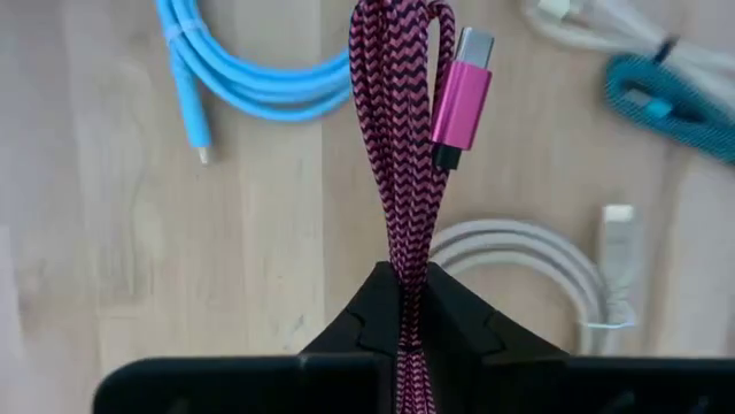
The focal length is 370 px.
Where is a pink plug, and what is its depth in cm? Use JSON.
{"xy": [461, 101], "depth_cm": 8.4}
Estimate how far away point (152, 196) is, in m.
0.213
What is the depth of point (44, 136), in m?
0.210
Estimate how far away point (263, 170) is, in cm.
20.9
